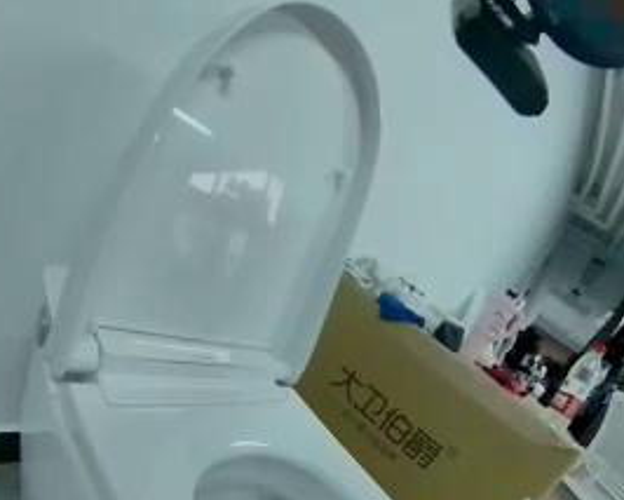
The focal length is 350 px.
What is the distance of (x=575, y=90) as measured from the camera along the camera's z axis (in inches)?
67.40

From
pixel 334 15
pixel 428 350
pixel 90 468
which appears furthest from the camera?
pixel 428 350

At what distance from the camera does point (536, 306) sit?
3991 mm

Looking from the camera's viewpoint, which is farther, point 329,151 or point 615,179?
point 615,179

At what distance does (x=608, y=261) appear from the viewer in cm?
361.8

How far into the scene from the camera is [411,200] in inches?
46.36

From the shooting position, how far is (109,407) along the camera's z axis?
12.65 inches

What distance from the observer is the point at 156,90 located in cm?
51.5

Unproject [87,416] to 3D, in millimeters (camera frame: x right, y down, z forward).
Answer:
(-221, 148, 291)

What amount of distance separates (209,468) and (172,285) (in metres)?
0.227

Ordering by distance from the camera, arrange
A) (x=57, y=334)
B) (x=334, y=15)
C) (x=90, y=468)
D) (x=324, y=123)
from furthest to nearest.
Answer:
(x=324, y=123) > (x=334, y=15) > (x=57, y=334) > (x=90, y=468)

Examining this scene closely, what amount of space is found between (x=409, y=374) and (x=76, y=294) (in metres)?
0.702

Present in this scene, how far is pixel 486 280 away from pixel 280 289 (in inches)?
85.91

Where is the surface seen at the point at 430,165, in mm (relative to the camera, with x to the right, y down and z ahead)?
(380, -287, 1144)

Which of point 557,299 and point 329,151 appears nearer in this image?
point 329,151

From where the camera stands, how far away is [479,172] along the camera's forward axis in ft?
4.666

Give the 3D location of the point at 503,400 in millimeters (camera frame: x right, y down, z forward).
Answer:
(417, 314, 655)

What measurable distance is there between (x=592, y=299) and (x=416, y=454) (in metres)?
4.375

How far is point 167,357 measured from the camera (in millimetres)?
414

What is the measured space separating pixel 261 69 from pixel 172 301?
12.22 inches

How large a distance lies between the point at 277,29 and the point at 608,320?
4.735 meters

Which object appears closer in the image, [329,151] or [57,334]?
[57,334]

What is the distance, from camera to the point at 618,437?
3.318 feet
